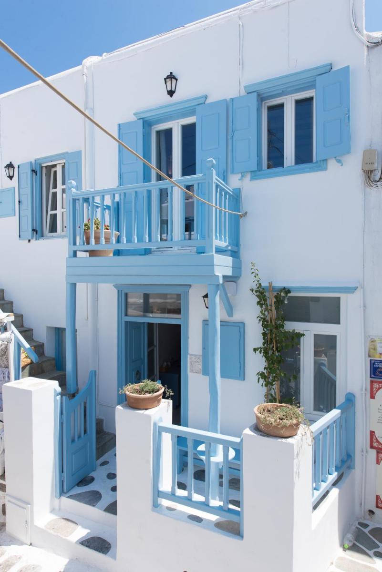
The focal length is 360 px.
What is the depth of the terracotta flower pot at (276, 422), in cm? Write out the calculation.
Edges: (255, 420), (303, 420)
True span ≈ 38.5 cm
Apparent span = 303 - 255 = 48 px
Distance from the camera = focal length × true span / apparent span = 360 × 38.5 / 48 = 288.8 cm
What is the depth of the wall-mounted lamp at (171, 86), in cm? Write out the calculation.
Edges: (167, 74), (172, 97)
True span ≈ 35.4 cm
Apparent span = √((172 - 167)² + (97 - 74)²) = 24 px
Distance from the camera = focal length × true span / apparent span = 360 × 35.4 / 24 = 531.0 cm
